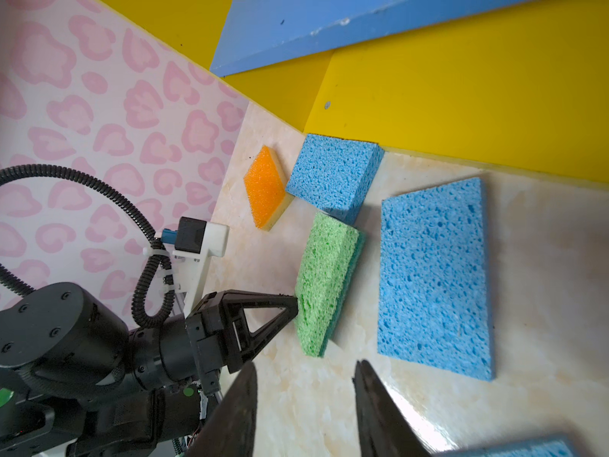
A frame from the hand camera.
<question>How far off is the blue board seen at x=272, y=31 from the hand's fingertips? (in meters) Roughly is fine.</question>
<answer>Around 0.18m to the blue board seen at x=272, y=31.</answer>
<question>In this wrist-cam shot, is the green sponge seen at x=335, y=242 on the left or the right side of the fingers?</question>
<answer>From what I can see, right.</answer>
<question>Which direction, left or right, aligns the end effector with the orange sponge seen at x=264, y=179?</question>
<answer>Left, judging by the image.</answer>
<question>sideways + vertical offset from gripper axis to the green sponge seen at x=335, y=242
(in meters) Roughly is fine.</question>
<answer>Go 0.03m to the right and 0.03m down.</answer>
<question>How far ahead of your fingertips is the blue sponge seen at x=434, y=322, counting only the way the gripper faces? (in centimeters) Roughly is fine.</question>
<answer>Something like 7cm.</answer>
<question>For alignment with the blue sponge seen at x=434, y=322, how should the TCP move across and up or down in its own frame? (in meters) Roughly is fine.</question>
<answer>Move 0.09m to the right and 0.05m down.</answer>
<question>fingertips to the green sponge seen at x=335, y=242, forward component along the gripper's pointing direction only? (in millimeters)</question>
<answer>About 142mm along the axis.</answer>
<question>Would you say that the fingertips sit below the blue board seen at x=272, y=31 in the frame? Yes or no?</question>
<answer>Yes.</answer>
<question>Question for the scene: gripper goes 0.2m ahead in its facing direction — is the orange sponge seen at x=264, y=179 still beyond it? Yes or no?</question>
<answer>Yes</answer>
